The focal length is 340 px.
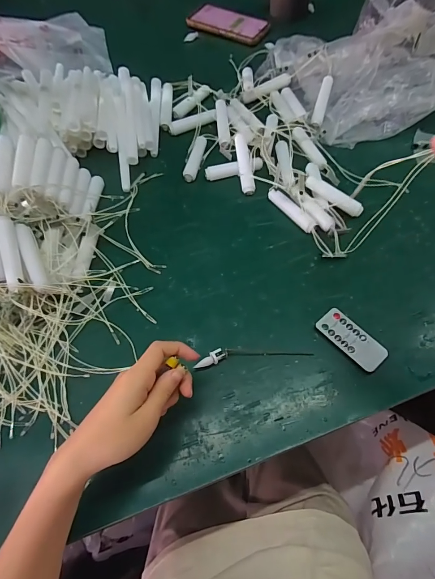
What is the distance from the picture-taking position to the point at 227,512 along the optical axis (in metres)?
0.551

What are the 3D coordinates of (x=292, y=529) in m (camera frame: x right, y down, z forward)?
(0.116, 0.372, 0.483)

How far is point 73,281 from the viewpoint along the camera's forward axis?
44.4 centimetres

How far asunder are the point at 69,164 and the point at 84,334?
0.843ft

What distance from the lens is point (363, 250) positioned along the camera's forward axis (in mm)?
468

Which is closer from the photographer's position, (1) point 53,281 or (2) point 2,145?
(1) point 53,281

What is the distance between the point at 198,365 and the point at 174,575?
0.359 m

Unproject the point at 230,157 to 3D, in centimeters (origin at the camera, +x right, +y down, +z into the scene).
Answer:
(2.2, -20.6, 56.2)

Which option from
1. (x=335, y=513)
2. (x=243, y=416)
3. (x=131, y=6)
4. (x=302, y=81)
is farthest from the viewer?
(x=131, y=6)

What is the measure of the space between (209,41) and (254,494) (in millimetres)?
907

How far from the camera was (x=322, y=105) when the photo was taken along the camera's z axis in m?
0.609

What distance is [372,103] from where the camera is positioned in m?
0.567

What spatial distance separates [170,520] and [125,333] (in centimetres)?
37.1

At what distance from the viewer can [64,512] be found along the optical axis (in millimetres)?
270

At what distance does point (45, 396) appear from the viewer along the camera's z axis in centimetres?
38.3

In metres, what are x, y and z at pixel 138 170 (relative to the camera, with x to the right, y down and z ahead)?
(-0.122, -0.183, 0.563)

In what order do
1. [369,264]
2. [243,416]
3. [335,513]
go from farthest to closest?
1. [335,513]
2. [369,264]
3. [243,416]

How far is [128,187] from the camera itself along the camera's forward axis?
54.6 cm

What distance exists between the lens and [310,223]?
1.564 feet

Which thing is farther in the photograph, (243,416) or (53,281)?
(53,281)

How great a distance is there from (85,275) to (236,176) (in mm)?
268

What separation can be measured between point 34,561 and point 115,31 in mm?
1032

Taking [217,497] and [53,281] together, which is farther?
[217,497]
